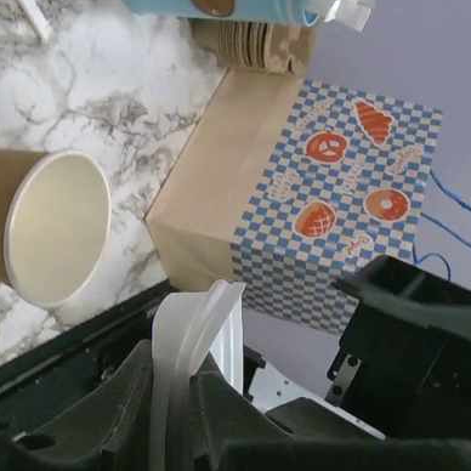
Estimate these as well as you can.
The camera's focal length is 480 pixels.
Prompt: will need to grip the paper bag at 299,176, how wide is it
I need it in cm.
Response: My estimate is 27.7 cm.

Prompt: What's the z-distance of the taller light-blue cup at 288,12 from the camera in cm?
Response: The camera is 35.0 cm from the taller light-blue cup at 288,12.

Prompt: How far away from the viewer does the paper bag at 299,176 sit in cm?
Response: That's 54.6 cm.

